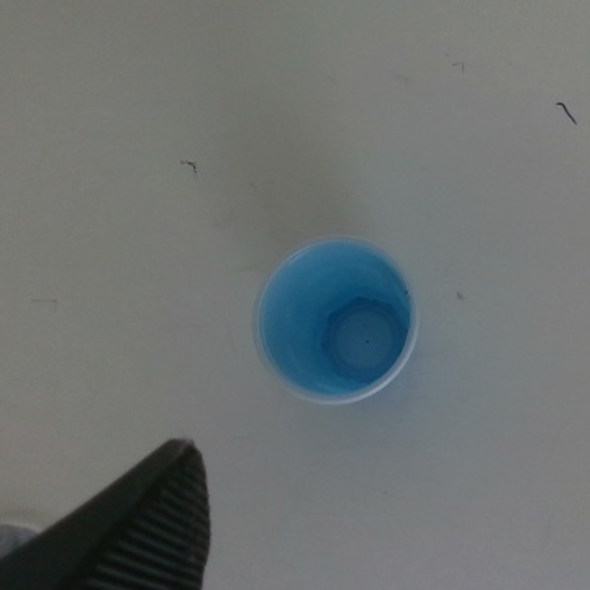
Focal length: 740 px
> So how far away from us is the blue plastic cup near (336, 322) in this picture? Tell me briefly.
About 39.0 centimeters.
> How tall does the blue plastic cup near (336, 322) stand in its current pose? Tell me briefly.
I'd say 8.3 centimeters.
